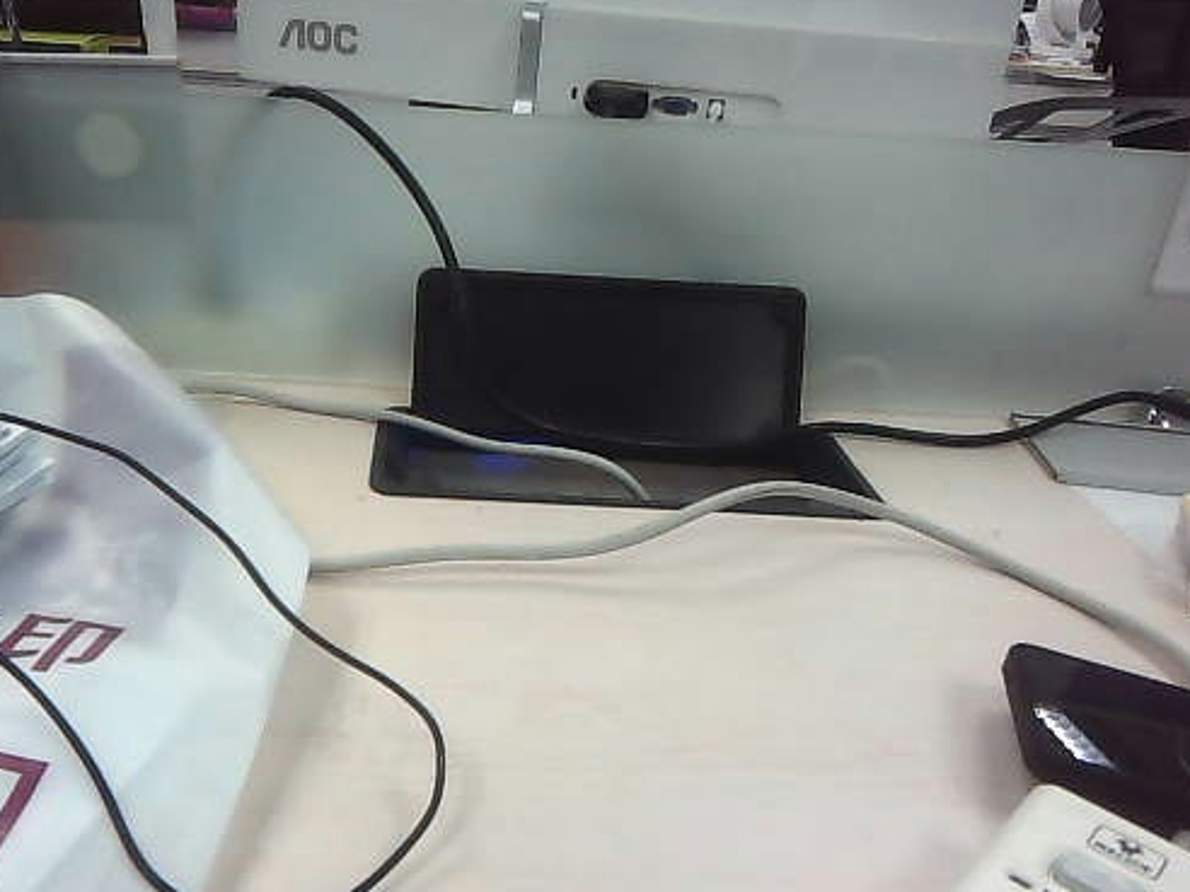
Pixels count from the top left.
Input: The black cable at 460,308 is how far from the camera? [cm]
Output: 62.7
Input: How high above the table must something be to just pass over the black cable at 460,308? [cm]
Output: 14.0
